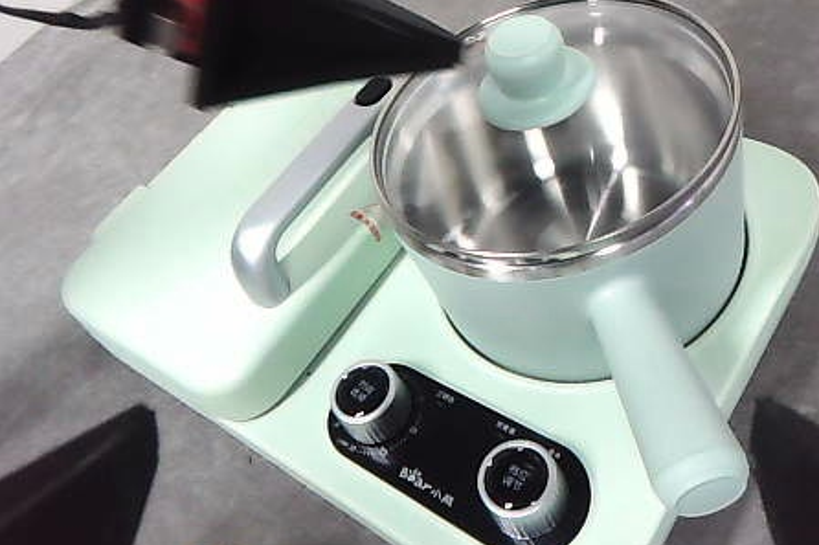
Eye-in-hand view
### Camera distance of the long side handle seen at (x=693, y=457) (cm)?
The depth is 26.4 cm.

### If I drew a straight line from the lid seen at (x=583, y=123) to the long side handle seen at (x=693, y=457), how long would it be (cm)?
About 13.7 cm.

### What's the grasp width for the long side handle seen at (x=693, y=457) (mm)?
Just about 29 mm.

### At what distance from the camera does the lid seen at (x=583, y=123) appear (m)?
I'd estimate 0.333 m.

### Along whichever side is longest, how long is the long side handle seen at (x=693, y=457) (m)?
0.087 m or so.

